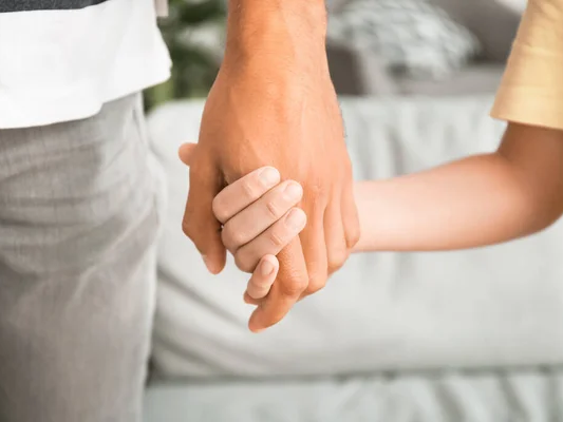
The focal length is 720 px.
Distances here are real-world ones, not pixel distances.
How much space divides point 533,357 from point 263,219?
84 cm

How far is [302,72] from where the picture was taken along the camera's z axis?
60 centimetres

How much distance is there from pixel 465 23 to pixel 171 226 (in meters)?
2.32

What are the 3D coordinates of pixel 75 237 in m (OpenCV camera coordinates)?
(-0.21, 0.03, 0.74)

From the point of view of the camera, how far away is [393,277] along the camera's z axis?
127 cm

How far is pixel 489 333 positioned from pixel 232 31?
0.82 m

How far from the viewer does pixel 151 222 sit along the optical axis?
828 mm

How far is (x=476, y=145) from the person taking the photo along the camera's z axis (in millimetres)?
1358

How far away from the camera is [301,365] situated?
4.12 feet

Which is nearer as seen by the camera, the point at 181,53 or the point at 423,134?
the point at 423,134

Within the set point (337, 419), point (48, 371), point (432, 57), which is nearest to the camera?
point (48, 371)

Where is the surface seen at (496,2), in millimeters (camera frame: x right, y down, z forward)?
(923, -894, 3078)

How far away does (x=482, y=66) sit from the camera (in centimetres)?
300

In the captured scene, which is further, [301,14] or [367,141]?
[367,141]

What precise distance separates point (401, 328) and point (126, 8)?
2.49 feet

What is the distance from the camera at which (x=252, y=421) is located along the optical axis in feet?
3.82

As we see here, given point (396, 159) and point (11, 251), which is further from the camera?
point (396, 159)

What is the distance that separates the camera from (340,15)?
9.82 feet

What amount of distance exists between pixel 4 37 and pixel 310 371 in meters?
0.82

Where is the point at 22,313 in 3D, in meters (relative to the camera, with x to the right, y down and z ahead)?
(-0.27, 0.11, 0.75)

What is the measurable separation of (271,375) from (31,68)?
0.77 meters

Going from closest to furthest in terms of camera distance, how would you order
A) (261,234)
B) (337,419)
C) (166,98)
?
1. (261,234)
2. (337,419)
3. (166,98)

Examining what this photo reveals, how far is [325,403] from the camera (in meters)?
1.21
